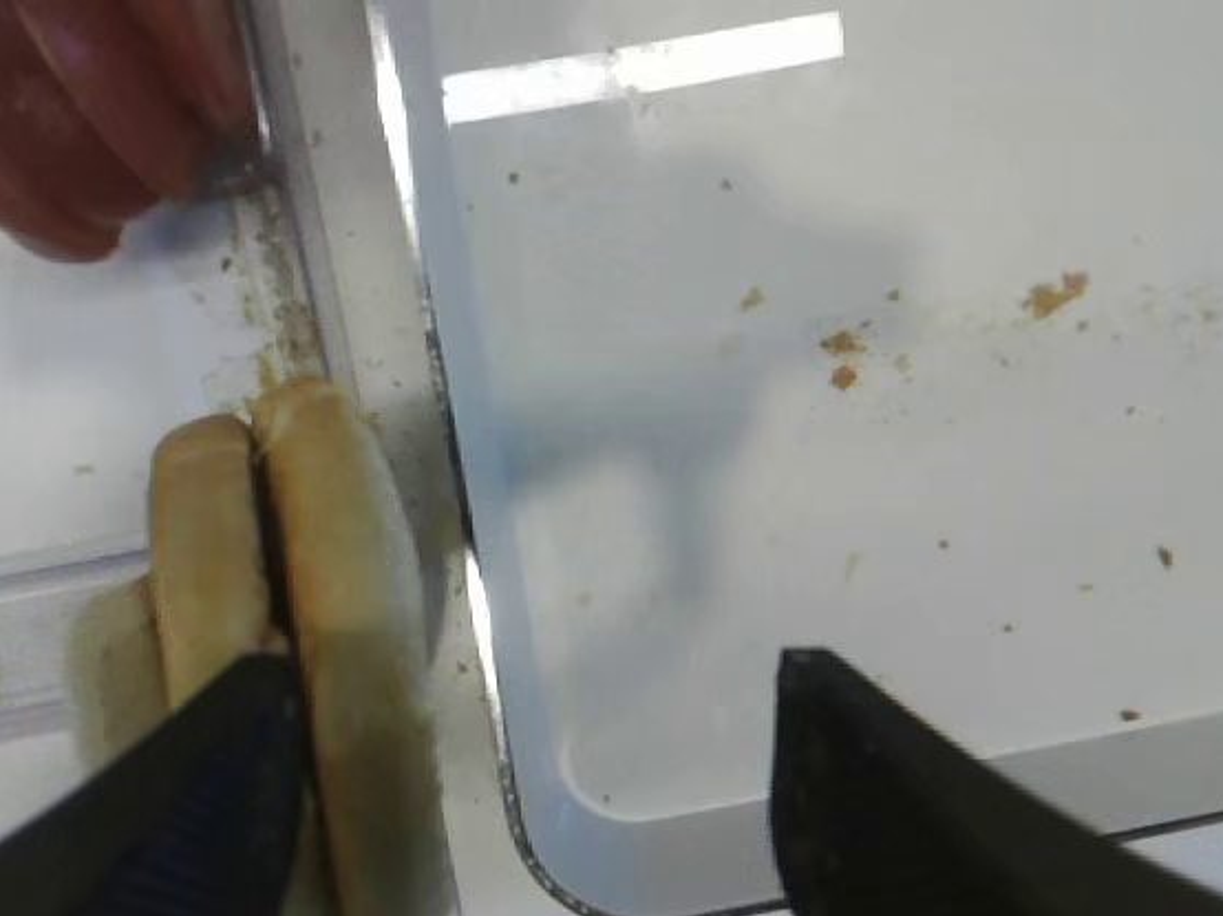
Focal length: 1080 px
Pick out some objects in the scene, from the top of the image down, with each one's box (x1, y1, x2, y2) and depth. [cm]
1. red sausage slice: [15, 0, 210, 199], 15.6 cm
2. red sausage slice: [126, 0, 256, 141], 15.9 cm

